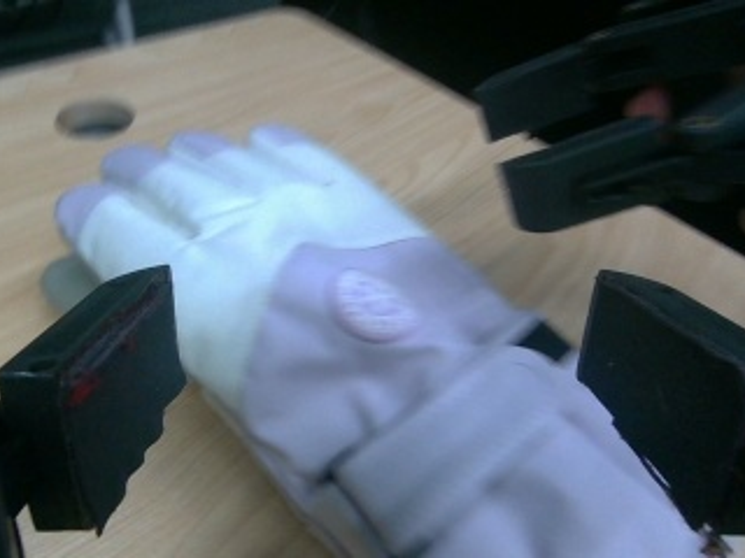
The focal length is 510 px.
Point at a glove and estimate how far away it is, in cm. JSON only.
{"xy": [352, 305], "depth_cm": 15.6}
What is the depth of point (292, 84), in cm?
40.5
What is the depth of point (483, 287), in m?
0.186
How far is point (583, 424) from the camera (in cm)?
14.4
